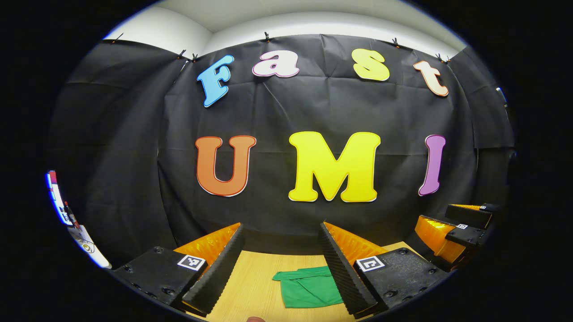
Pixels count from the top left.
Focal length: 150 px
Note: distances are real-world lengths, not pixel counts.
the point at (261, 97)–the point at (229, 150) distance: 220 millimeters
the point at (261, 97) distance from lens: 412 millimeters
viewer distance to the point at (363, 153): 403 millimeters
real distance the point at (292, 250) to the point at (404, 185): 488 millimeters
